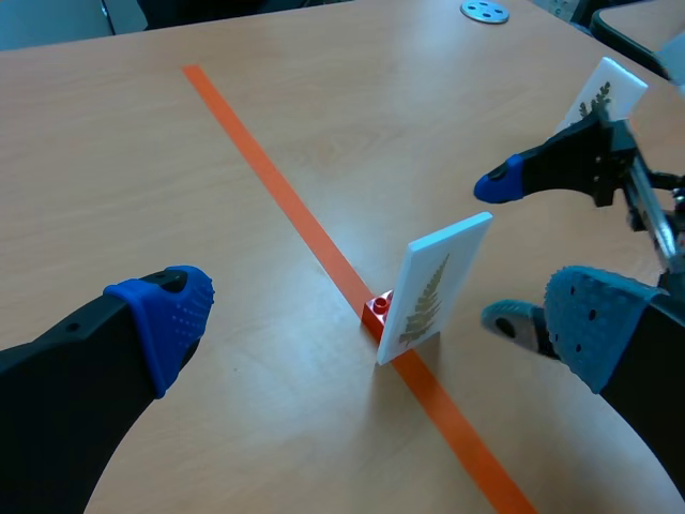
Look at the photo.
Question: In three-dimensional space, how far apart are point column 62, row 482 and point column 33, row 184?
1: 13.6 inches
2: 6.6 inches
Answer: 1

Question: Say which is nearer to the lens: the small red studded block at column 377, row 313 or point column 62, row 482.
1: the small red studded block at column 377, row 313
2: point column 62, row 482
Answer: 2

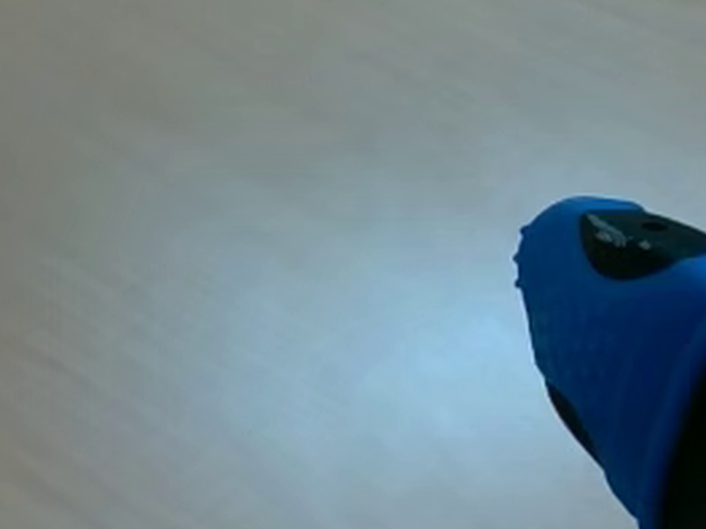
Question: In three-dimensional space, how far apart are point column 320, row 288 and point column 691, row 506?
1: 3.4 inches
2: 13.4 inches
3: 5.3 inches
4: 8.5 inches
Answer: 4

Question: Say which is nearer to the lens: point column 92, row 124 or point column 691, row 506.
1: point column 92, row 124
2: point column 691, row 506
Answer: 2

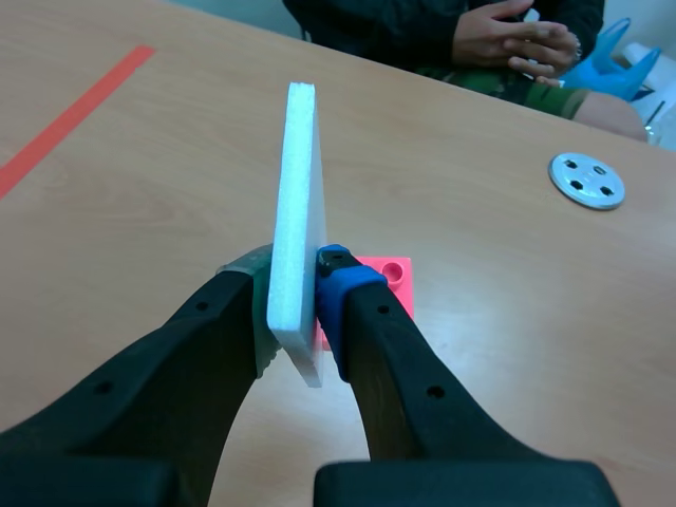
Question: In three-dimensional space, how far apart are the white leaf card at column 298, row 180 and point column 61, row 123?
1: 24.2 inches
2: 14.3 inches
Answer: 2

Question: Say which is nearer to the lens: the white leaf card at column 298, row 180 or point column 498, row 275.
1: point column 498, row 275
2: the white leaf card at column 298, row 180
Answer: 2

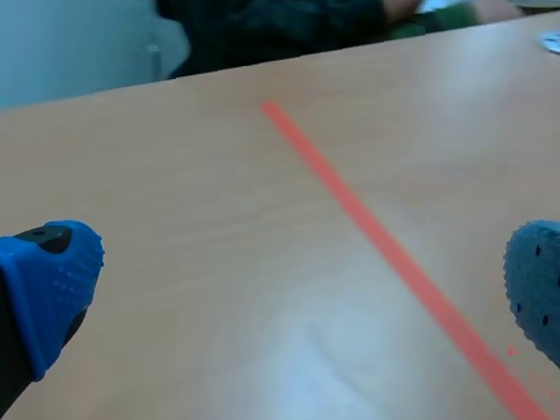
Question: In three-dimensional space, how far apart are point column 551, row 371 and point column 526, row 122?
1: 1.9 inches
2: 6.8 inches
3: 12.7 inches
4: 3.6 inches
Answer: 3

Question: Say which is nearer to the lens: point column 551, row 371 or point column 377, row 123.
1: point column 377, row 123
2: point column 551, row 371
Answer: 2

